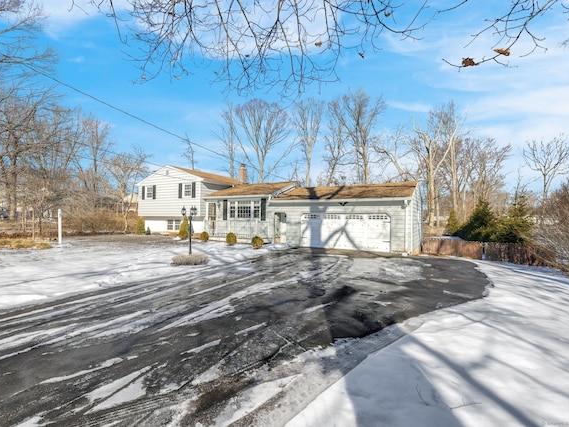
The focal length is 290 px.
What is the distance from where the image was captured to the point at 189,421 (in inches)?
96.5

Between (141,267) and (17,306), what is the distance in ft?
14.1

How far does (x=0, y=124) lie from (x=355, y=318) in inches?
643

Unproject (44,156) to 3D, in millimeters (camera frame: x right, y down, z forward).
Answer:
(-18248, -4325, 21557)

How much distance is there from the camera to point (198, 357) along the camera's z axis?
364 centimetres

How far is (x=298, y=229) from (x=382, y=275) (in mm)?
9016

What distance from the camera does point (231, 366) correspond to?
343cm

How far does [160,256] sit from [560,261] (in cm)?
1552

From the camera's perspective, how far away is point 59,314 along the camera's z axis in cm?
525

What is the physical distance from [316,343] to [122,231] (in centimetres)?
2836

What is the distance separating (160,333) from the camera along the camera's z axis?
441 centimetres

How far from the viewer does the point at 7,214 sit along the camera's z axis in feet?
104

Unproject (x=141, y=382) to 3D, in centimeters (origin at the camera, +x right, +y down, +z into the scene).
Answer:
(-152, 180, 305)

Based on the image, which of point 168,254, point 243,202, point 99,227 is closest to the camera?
point 168,254

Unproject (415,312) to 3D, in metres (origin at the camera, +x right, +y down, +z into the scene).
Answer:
(2.49, 1.89, 5.67)

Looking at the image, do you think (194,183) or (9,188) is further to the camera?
(194,183)

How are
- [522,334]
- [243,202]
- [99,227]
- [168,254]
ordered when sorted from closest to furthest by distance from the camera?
[522,334] → [168,254] → [243,202] → [99,227]

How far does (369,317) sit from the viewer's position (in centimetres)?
531

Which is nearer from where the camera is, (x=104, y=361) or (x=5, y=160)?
(x=104, y=361)

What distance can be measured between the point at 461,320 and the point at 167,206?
22994mm

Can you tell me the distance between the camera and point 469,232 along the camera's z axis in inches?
794

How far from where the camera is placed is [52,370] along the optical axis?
3272 mm
